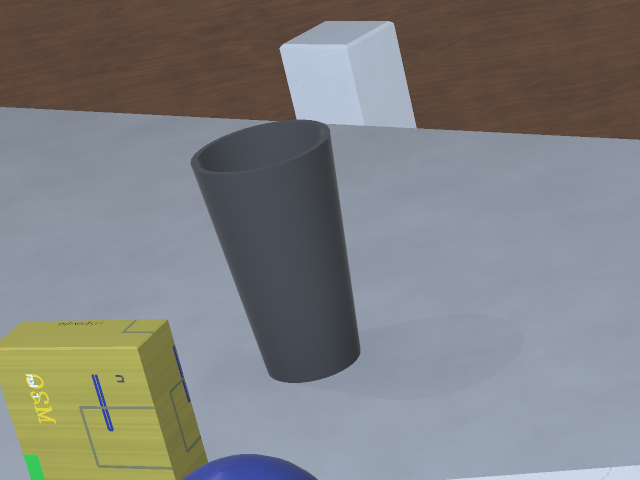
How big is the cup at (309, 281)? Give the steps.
Actual span ≈ 12.4 cm
Endpoints: (252, 126), (342, 370)
Span in the image = √((342 - 252)² + (370 - 126)²) = 260 px
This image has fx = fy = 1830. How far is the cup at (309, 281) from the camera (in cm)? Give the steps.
Distance = focal length × actual span / span in the image = 1830 × 12.4 / 260 = 87.3 cm
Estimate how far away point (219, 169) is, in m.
0.867
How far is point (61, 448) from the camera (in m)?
0.784
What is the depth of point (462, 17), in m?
3.613
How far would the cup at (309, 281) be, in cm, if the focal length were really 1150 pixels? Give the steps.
Distance = focal length × actual span / span in the image = 1150 × 12.4 / 260 = 54.8 cm
